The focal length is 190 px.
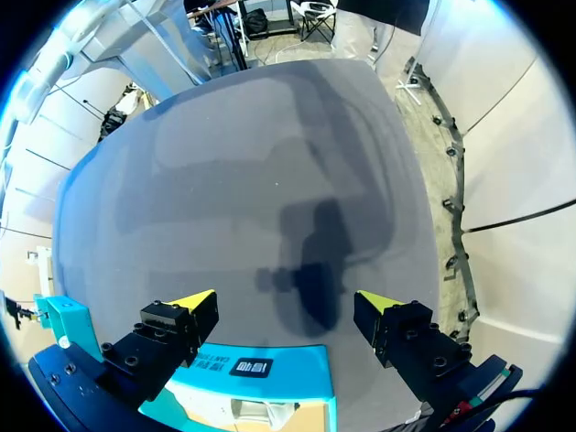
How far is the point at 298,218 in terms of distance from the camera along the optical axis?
12.60 inches

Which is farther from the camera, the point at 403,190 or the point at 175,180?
the point at 175,180

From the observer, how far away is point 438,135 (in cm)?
111.8

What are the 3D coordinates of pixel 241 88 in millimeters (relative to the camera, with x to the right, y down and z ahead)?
(-115, -317, 394)

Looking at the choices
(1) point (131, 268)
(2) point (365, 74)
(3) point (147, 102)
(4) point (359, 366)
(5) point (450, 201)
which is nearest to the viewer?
(4) point (359, 366)

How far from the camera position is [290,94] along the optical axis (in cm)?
37.4

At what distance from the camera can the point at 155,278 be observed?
0.326 metres

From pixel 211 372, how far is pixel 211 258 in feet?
0.645

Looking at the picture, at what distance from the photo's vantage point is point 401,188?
12.29 inches

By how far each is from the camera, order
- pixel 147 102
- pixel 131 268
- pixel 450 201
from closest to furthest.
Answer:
pixel 131 268 → pixel 450 201 → pixel 147 102

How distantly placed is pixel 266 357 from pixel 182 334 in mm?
246

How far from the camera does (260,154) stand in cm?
35.0

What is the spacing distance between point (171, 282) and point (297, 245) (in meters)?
0.261

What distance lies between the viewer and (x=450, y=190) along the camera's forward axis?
3.375ft

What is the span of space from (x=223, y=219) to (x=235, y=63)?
191.6 cm

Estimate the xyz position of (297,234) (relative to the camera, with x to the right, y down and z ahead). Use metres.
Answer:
(0.015, 0.031, 0.315)

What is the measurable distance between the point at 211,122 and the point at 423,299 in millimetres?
571

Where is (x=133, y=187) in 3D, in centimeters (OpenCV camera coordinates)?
(-39.7, -7.7, 37.8)

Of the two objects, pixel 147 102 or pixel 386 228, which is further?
pixel 147 102

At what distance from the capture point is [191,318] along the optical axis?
0.076m

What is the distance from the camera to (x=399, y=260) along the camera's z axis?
288 millimetres

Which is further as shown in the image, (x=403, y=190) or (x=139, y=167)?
(x=139, y=167)

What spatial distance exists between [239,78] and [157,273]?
50.9 centimetres
